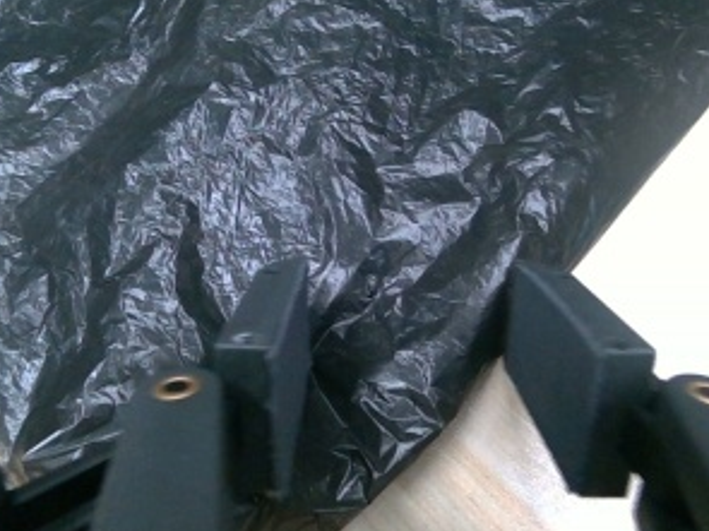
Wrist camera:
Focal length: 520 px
From the lens, pixel (592, 159) is about 12 cm away.
distance from pixel (592, 159) to pixel (416, 212) is roughly 4 cm
Looking at pixel (433, 371) and pixel (698, 409), the one further back is pixel (433, 371).
